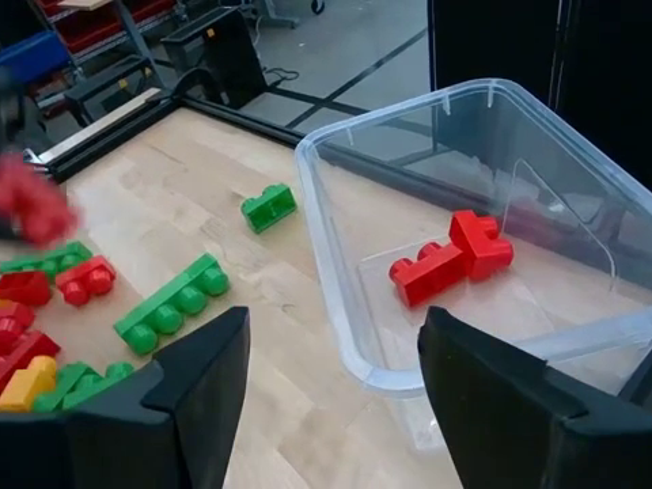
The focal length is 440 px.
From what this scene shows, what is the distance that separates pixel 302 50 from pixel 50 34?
193.4cm

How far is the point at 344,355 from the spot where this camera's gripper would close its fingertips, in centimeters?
11.5

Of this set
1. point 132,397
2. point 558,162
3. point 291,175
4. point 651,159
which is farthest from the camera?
point 651,159

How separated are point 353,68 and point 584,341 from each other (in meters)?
2.882

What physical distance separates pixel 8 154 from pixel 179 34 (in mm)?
2534

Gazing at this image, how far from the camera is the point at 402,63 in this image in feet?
8.924

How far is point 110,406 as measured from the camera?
56 millimetres

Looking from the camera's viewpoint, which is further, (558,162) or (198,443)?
(558,162)

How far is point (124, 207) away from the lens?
0.660m

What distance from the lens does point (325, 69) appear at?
9.613ft

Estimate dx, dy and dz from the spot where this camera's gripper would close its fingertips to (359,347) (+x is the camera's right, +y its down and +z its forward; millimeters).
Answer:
(13, 33, 114)

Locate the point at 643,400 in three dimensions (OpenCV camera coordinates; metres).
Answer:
(0.200, 0.098, 0.288)

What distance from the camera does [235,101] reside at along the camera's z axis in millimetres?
2834

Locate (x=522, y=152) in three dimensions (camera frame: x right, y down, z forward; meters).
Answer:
(0.155, -0.073, 0.358)

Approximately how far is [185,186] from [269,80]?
261.3cm

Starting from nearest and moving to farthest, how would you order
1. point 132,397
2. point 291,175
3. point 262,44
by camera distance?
1. point 132,397
2. point 291,175
3. point 262,44

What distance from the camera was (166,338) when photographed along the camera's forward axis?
452 mm

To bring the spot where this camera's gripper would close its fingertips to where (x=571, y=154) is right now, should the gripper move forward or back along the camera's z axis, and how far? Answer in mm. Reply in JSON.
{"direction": "forward", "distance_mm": 185}

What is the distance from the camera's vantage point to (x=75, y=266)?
22.03 inches

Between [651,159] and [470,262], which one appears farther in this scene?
[651,159]

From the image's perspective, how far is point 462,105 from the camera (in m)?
0.383

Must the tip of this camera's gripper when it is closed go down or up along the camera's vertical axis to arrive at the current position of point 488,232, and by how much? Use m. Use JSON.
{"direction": "up", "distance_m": 0.030}

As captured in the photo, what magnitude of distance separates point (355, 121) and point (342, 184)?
0.191 metres

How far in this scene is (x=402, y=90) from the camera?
2477 millimetres

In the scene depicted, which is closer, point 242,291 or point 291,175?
point 242,291

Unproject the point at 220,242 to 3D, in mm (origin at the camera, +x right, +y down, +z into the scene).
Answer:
(-133, -3, 543)

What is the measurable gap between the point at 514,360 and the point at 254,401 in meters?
0.333
